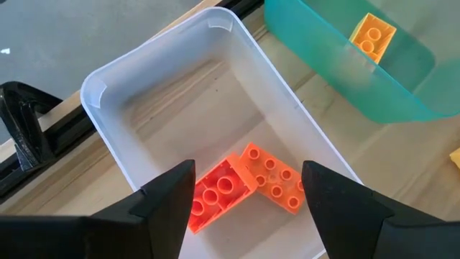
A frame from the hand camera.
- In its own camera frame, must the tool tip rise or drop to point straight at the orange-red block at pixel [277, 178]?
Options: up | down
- down
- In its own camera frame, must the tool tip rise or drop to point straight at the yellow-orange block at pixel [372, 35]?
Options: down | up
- up
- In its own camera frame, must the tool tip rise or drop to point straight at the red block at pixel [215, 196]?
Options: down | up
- down
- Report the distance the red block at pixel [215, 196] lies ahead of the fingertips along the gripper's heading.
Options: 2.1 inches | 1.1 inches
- 2.1 inches
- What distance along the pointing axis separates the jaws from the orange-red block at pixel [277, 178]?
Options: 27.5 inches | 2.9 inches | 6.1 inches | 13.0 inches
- 2.9 inches
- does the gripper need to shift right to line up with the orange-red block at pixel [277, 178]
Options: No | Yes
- Yes
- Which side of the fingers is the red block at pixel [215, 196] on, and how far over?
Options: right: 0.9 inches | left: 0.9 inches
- left: 0.9 inches
